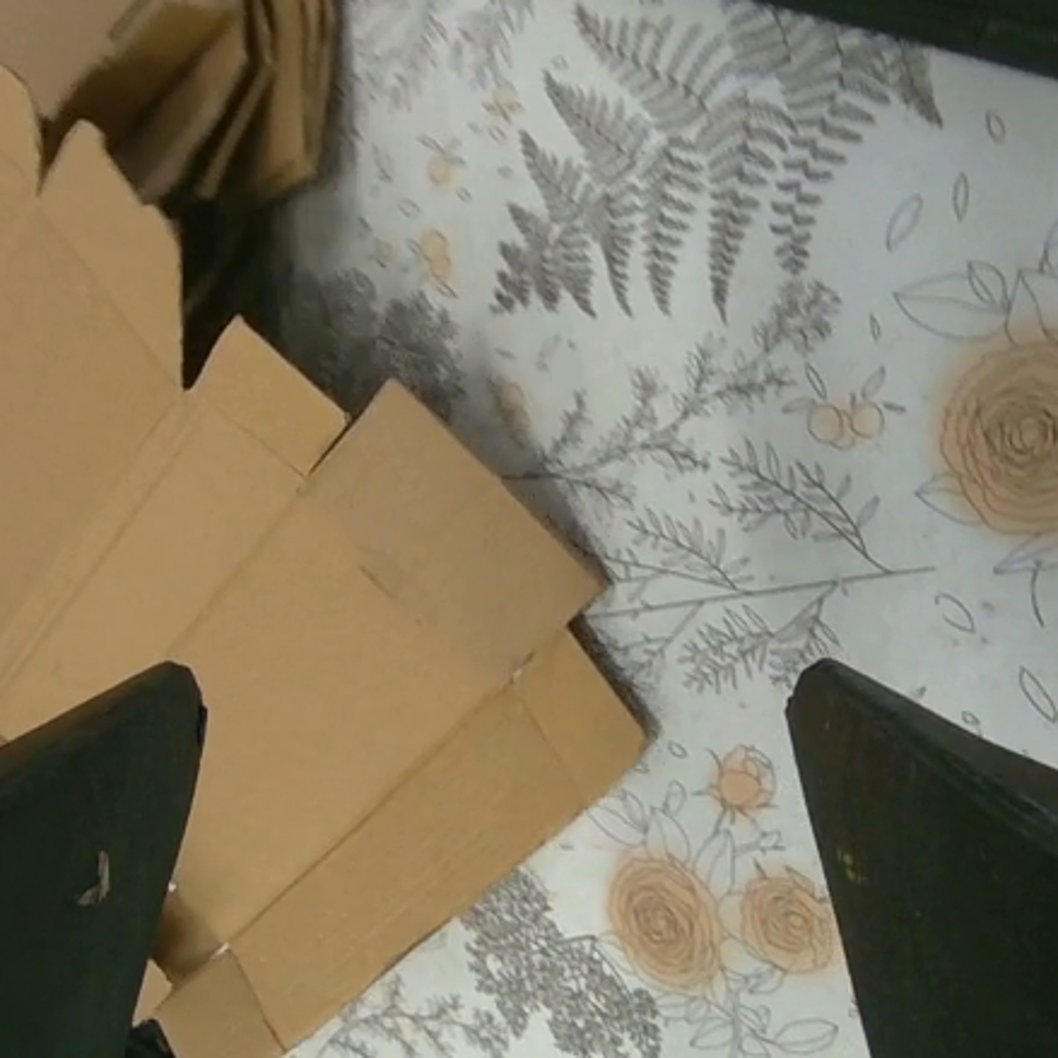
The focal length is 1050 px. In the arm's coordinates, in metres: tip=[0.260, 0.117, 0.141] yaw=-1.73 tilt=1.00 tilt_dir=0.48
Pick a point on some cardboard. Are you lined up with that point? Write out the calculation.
Cardboard: pixel (104, 524)
Where the gripper would land, going straight down: (898, 567)
Error right in the image: about -0.233 m
Error up in the image: about 0.001 m
Image right, in the arm's axes = (cos(yaw), sin(yaw)) = (cos(-1.73), sin(-1.73)) = (-0.159, -0.987)
Image up, in the arm's axes = (-sin(yaw), cos(yaw)) = (0.987, -0.159)
Move = error right * image right + error up * image up = -0.233 * (-0.159, -0.987) + 0.001 * (0.987, -0.159) = (0.038, 0.230) m
Target = tip + move = (0.260, 0.117) + (0.038, 0.230) = (0.298, 0.347) m
Distance to move = sqrt(0.038^2 + 0.230^2) = 0.233 m
Lined up (within 0.02 m)? 0.233 >= 0.02, so no
